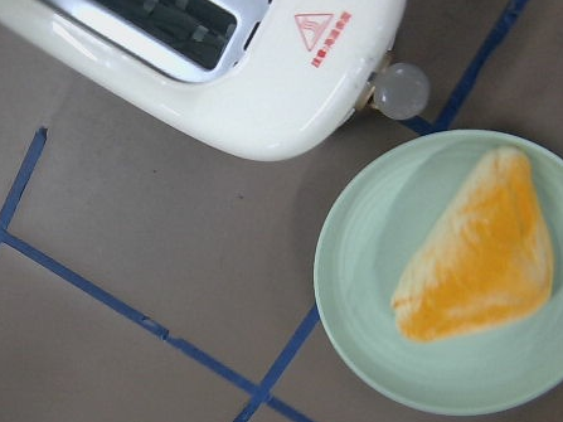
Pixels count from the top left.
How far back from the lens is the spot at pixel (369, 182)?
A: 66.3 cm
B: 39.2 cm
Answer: B
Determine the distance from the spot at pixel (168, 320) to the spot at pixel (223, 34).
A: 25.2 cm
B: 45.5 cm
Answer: A
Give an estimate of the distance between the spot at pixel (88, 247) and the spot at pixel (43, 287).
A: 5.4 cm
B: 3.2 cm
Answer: A
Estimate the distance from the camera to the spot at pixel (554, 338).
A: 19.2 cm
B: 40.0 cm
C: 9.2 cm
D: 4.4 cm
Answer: B
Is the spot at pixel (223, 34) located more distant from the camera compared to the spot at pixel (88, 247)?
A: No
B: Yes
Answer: A
